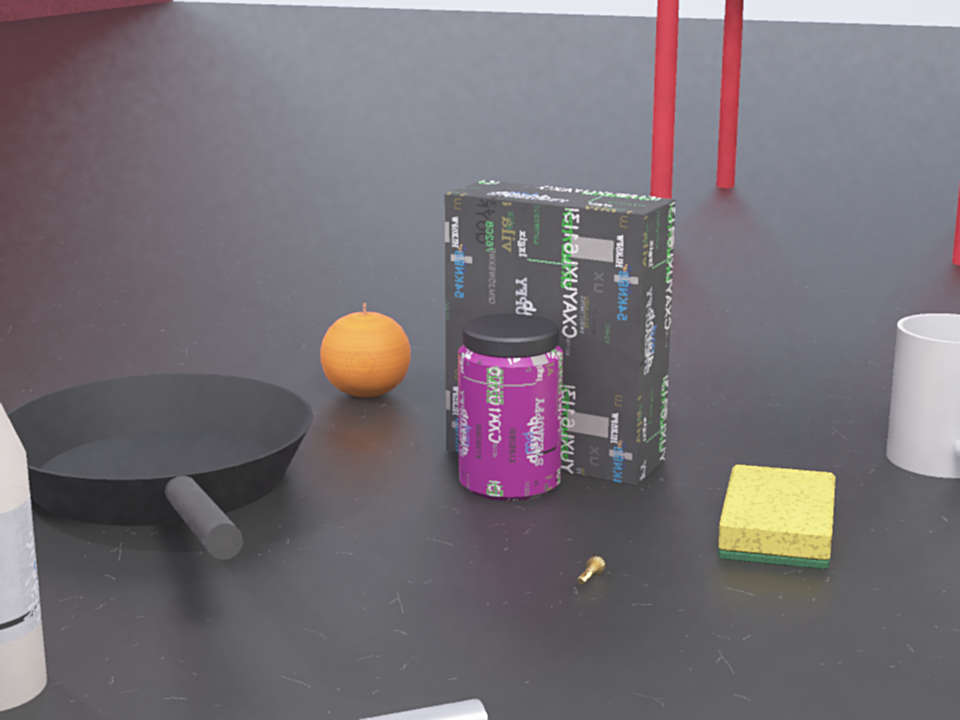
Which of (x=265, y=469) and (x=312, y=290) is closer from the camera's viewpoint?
(x=265, y=469)

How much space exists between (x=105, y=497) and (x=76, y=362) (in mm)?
422

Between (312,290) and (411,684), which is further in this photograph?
(312,290)

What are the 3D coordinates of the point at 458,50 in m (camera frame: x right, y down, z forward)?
(-0.060, -0.857, 4.222)

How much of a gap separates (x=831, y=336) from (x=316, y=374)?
0.52 metres

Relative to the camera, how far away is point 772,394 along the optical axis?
1367 millimetres

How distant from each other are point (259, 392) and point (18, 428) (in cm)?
19.2

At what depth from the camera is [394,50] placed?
421.9 cm

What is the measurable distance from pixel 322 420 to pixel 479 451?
225mm

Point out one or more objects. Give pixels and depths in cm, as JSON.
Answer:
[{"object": "sponge", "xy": [778, 517], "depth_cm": 103.4}, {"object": "bolt", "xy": [592, 569], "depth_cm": 99.8}]

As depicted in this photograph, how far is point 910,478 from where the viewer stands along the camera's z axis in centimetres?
117.4

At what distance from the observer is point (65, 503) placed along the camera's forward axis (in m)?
1.08

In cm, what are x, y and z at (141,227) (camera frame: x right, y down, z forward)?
(-45.1, -17.7, 203.1)

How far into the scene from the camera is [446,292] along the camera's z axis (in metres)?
1.19

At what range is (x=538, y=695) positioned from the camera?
0.86m

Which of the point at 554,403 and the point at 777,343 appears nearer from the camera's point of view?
the point at 554,403

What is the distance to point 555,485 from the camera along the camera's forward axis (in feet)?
3.74

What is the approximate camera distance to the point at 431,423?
129.2cm
